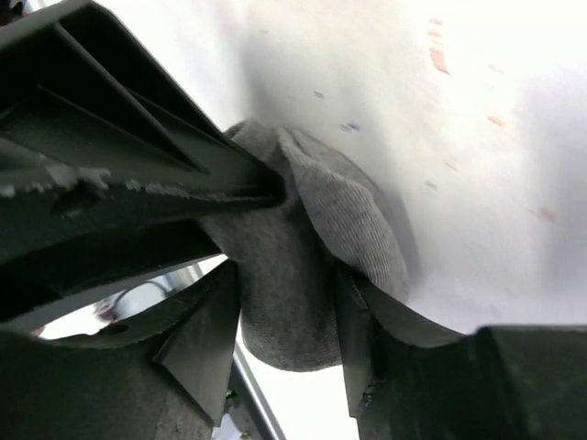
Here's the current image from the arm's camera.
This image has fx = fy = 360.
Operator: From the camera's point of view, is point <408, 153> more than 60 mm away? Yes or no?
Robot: Yes.
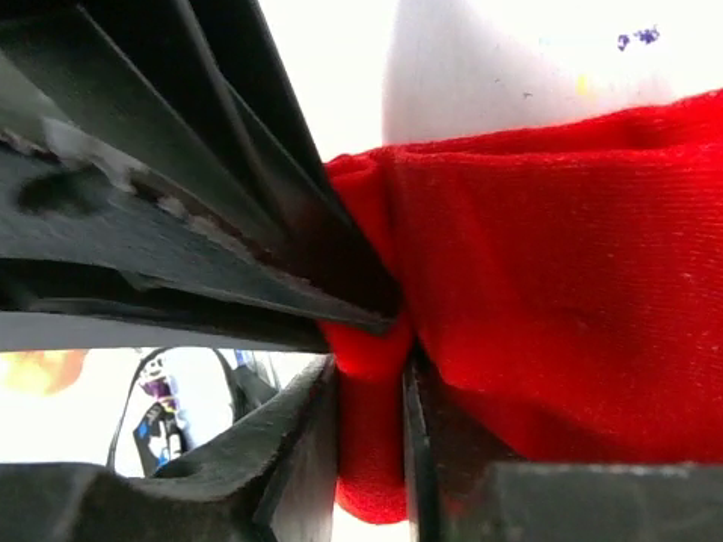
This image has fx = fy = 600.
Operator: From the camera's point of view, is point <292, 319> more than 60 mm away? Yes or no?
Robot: Yes.
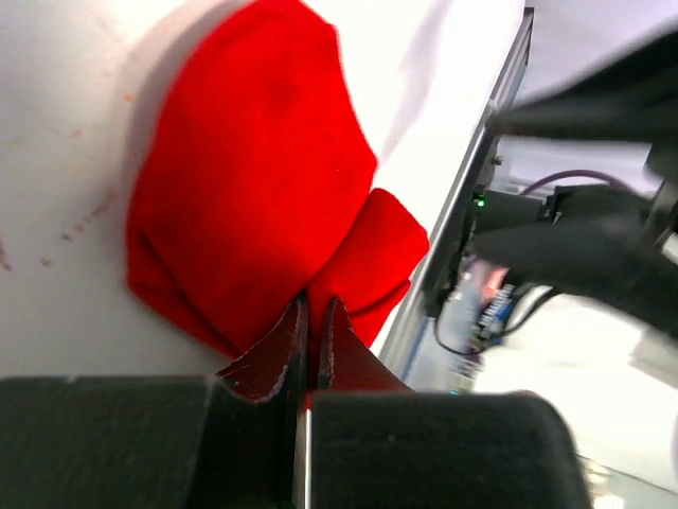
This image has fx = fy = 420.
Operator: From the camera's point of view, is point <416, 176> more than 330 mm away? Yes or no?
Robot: No.
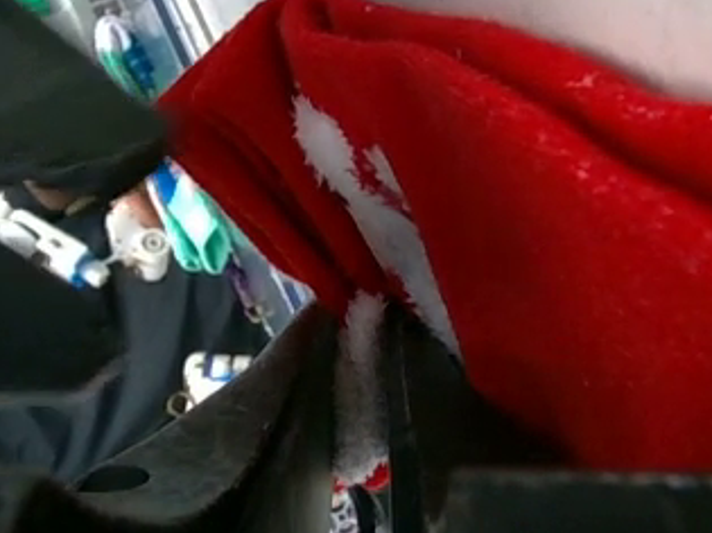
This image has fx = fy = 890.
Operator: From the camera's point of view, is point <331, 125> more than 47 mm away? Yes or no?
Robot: Yes.
